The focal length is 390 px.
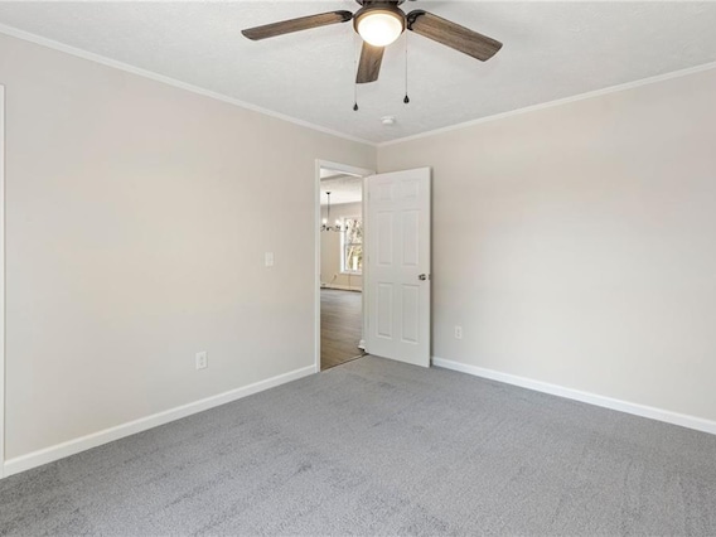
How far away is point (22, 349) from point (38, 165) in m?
1.06

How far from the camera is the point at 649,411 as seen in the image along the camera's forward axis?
2.90m

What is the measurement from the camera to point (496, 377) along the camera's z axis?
373 centimetres

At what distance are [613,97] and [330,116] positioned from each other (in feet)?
7.45

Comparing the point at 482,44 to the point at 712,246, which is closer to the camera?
the point at 482,44

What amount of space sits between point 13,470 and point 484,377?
3527 millimetres

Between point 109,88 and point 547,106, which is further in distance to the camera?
point 547,106

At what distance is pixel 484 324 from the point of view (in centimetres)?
380

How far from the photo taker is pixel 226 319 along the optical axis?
10.6ft

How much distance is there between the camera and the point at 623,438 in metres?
2.61

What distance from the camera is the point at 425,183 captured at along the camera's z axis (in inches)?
159

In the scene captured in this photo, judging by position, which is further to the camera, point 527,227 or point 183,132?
point 527,227

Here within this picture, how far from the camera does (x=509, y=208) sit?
360cm

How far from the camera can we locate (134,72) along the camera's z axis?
2.64 metres

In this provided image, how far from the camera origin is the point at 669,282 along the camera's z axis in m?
2.79

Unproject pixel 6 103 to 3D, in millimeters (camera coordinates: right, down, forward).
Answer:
(-1932, -905, 2175)

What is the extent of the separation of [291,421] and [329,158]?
254 centimetres

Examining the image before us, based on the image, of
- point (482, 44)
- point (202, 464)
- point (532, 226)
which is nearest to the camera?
point (482, 44)

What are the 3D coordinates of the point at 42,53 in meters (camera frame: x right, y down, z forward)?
(-1.83, -1.25, 2.29)

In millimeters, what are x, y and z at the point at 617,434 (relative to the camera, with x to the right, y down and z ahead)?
(1762, 1127, 2661)

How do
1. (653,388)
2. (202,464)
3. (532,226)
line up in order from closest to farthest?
(202,464) < (653,388) < (532,226)

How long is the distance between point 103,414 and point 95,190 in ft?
4.72

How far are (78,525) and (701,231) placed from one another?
399cm
